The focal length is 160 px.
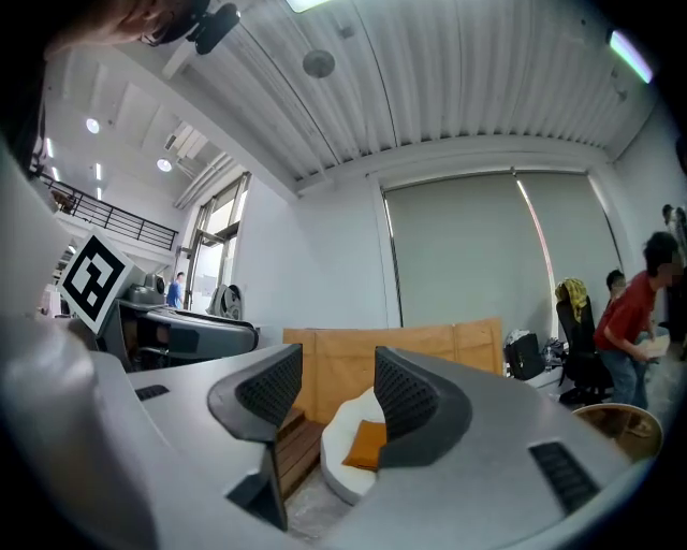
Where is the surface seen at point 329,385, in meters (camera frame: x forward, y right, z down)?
(1.295, -0.113, 1.055)

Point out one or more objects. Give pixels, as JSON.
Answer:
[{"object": "cushion", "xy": [367, 443]}]

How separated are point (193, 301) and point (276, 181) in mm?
2694

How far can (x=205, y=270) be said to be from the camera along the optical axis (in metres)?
2.760

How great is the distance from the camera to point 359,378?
1232 mm

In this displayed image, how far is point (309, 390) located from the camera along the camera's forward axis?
4.372ft

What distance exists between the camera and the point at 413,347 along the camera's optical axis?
3.790 feet

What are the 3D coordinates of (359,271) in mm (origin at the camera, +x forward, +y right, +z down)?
(1547, 168, 18)

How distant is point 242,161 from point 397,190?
69.97 inches

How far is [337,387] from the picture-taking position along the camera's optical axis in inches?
49.85

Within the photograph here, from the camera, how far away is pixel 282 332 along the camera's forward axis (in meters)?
1.618

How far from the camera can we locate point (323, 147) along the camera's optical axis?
5.175ft

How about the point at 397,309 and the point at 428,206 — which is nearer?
the point at 397,309

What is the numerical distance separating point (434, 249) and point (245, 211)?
3.044 m

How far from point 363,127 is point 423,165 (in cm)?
78.5

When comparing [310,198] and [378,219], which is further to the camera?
[310,198]

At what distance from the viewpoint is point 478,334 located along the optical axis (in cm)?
99.3

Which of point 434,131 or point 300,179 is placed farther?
point 300,179
